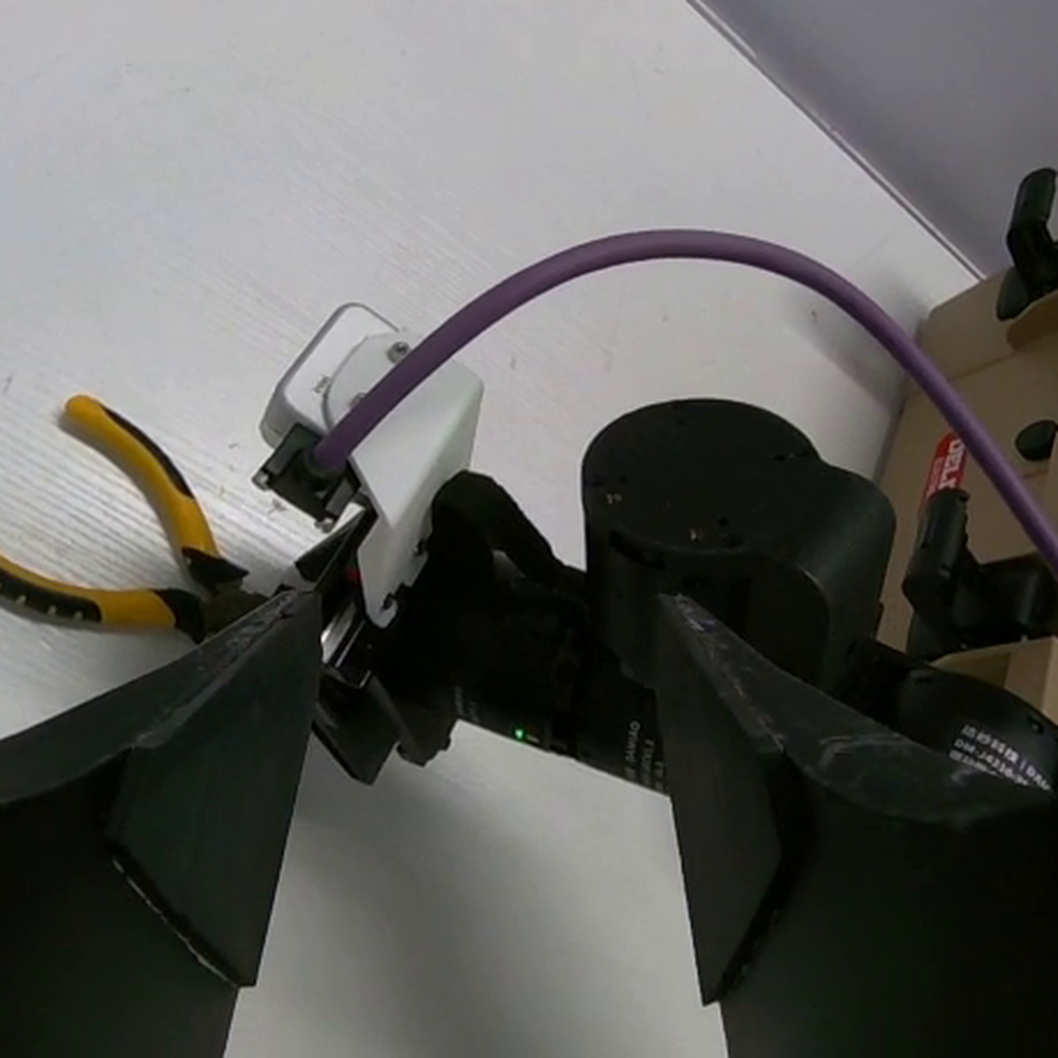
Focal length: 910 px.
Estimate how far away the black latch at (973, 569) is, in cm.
40.4
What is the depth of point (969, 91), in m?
0.676
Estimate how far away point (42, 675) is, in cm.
33.5
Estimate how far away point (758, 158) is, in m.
0.641
